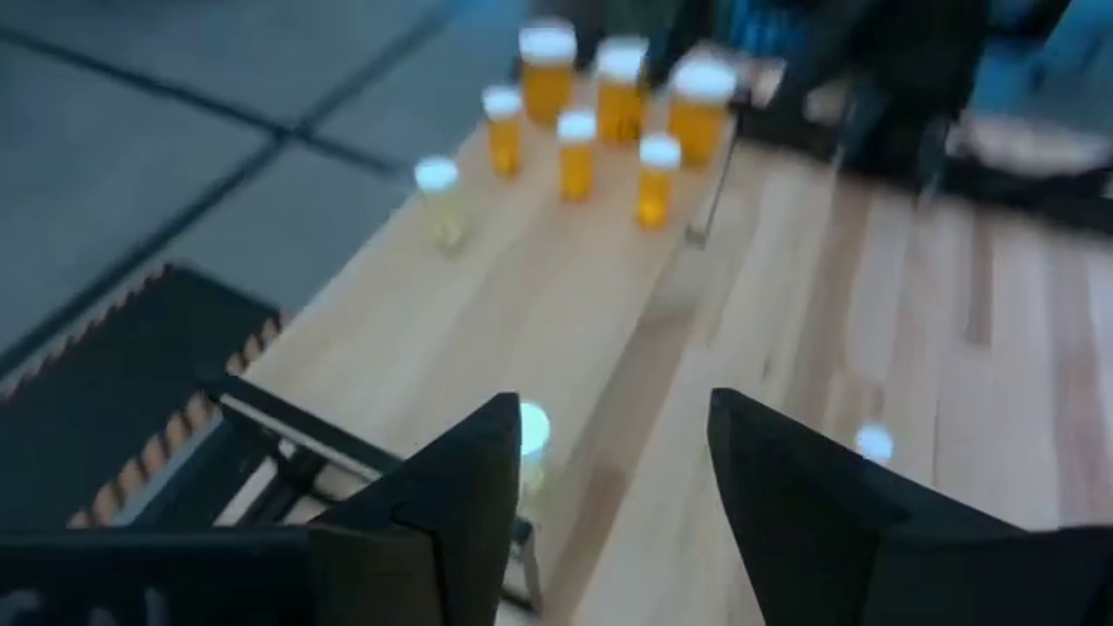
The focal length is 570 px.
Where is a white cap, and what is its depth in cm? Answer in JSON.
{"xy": [435, 171], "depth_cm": 34.9}
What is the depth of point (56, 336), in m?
1.554
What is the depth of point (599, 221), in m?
0.412
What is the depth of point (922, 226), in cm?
62.8
